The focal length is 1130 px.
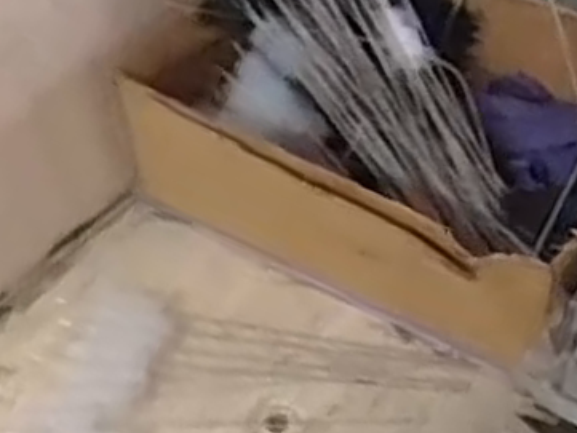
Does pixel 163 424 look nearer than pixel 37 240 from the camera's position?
Yes

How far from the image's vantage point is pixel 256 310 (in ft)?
2.083

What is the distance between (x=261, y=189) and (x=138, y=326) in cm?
10.0

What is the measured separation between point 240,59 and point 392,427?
0.777ft

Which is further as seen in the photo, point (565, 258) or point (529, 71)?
point (529, 71)

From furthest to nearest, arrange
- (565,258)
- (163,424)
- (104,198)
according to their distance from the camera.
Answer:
(104,198) > (163,424) > (565,258)

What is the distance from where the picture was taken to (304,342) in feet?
2.006

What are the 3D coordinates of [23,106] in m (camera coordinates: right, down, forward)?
(-0.144, -0.060, 0.645)

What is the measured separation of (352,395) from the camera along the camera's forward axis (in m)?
0.585

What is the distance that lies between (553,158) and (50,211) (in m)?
0.297

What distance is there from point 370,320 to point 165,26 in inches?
8.15

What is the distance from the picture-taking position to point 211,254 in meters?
0.669

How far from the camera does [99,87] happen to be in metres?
0.696

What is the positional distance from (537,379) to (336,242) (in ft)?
0.482

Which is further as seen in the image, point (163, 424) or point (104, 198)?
point (104, 198)

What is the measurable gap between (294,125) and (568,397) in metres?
0.248

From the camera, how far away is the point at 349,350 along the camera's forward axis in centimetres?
60.4

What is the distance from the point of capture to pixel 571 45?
0.643m

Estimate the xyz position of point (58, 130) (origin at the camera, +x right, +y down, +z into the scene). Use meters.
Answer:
(-0.132, -0.050, 0.680)

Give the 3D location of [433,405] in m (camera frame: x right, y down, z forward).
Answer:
(0.074, 0.097, 0.573)

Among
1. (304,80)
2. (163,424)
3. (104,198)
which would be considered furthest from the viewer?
(104,198)

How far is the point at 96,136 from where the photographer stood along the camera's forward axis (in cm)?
70.9

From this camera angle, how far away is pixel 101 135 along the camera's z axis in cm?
71.2
